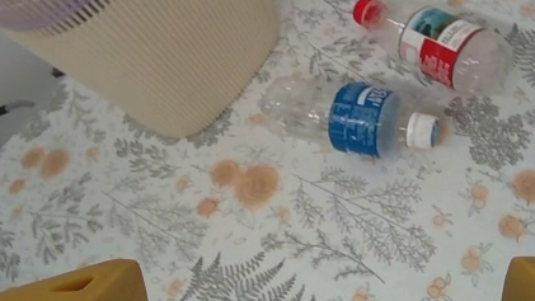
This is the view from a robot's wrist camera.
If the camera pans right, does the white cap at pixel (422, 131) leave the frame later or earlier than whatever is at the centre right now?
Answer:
later
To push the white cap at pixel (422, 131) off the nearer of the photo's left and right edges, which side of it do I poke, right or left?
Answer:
left
